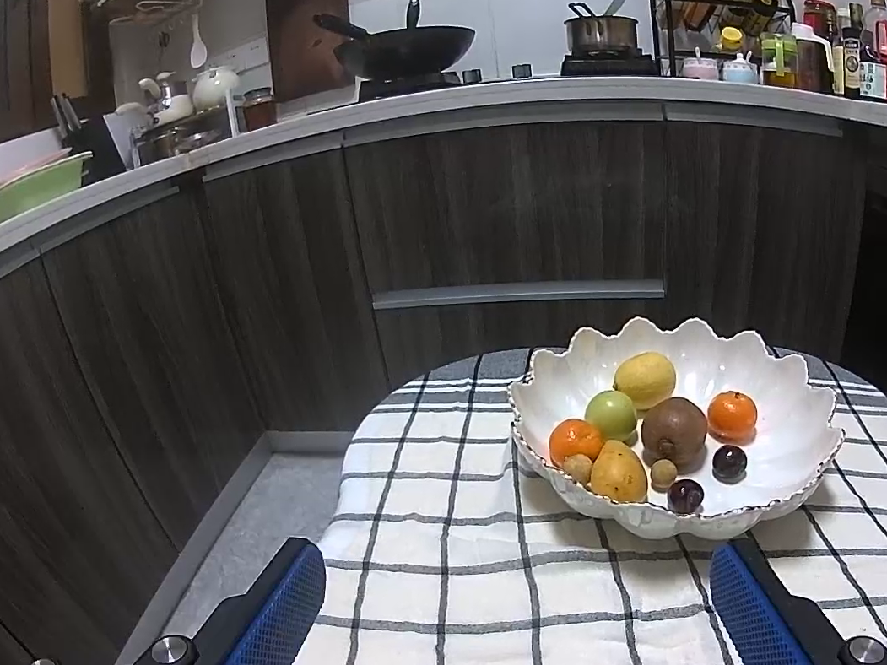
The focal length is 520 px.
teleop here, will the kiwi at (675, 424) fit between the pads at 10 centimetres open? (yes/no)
yes
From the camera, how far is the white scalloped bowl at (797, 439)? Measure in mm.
about 407 millimetres
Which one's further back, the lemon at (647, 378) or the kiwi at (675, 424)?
the lemon
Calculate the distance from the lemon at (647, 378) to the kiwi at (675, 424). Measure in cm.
about 7.7 centimetres
